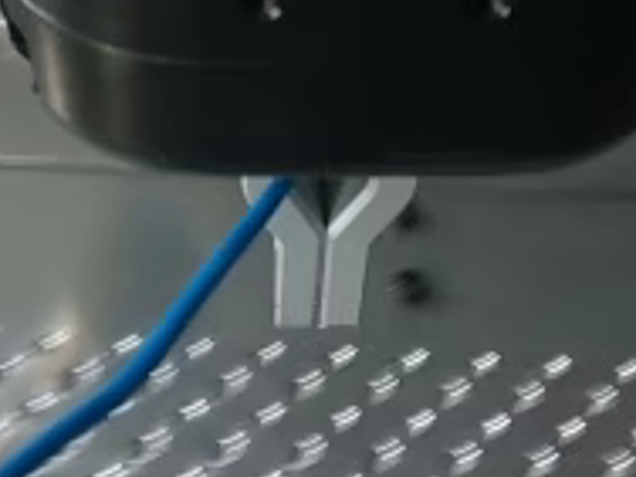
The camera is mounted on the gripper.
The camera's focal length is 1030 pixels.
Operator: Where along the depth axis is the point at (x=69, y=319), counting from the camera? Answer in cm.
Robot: 28.2 cm.
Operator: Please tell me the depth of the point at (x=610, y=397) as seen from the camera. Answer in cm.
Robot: 28.6 cm.
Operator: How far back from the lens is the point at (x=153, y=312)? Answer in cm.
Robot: 28.7 cm.
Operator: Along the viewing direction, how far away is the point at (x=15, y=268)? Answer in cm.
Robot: 29.2 cm.
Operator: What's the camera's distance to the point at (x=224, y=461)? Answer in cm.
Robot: 25.8 cm.
